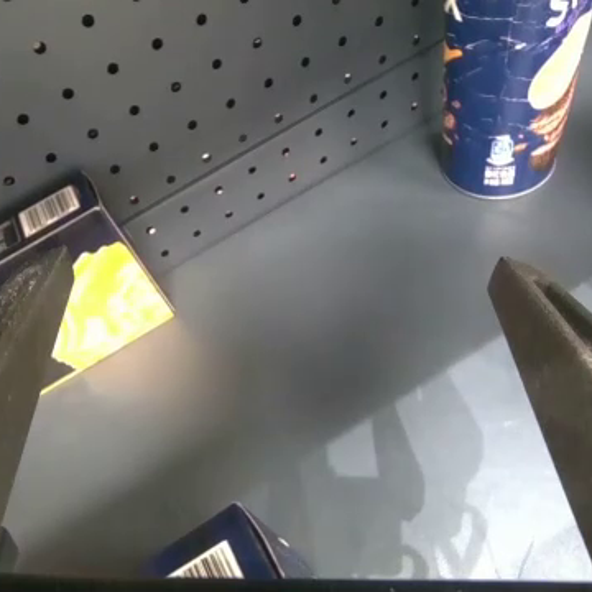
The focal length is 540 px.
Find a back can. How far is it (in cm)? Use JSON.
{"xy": [510, 99], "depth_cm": 27.4}
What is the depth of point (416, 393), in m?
0.281
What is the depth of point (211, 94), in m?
0.295
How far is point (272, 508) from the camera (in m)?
0.268
